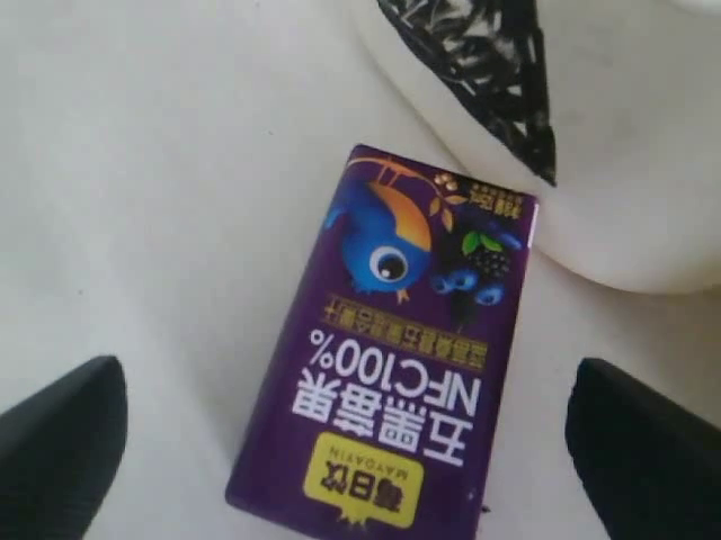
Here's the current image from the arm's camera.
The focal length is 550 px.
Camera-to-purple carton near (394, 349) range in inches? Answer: 4.7
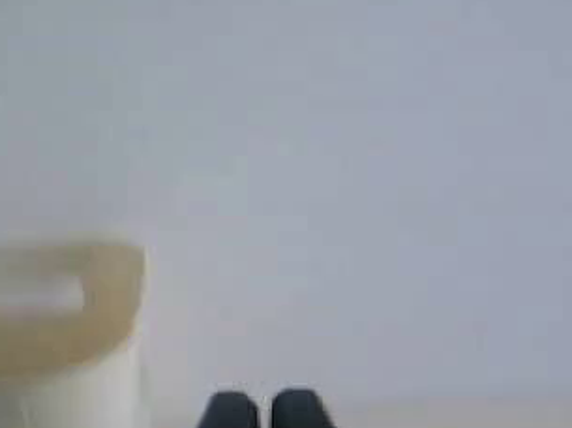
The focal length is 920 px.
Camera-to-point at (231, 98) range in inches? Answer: 25.6
